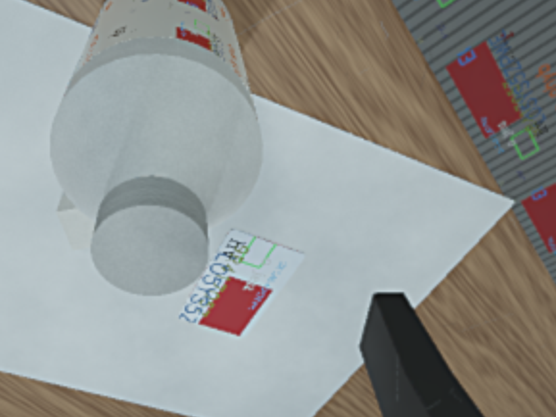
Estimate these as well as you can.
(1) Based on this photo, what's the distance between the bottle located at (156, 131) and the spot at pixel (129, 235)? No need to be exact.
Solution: approximately 0.03 meters
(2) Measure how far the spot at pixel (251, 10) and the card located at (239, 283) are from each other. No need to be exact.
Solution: approximately 0.18 meters
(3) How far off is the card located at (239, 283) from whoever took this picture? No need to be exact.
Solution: approximately 0.36 meters
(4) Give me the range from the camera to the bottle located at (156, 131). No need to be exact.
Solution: approximately 0.14 meters
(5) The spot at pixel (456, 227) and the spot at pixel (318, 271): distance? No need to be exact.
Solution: approximately 0.09 meters
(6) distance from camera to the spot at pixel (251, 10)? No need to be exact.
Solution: approximately 0.26 meters
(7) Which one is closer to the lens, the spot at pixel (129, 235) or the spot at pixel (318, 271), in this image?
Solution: the spot at pixel (129, 235)
